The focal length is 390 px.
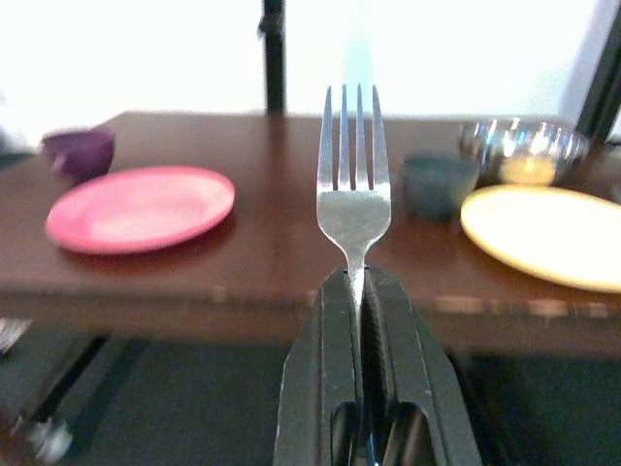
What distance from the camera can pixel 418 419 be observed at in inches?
2.52

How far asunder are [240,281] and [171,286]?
61 mm

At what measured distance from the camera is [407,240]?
1.378 feet

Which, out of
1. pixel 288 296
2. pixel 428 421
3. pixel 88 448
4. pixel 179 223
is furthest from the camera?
pixel 88 448

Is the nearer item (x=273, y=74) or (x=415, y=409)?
(x=415, y=409)

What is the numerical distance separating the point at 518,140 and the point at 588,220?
0.18 meters

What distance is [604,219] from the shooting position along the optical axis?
17.32 inches

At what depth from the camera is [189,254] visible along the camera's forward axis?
394 mm

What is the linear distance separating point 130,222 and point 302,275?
0.22 meters

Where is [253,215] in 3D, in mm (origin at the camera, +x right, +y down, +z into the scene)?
(-68, -15, 463)

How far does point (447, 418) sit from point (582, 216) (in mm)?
479

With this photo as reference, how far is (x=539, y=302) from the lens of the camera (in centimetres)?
33.1

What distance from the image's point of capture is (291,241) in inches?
16.23

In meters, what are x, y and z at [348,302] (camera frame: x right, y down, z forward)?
(0.008, 0.016, 0.084)

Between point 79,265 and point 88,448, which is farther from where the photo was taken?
point 88,448

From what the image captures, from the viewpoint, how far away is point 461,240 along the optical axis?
0.42 meters

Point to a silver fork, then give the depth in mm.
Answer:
(351, 194), 120 mm

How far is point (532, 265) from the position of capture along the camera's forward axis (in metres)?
0.35
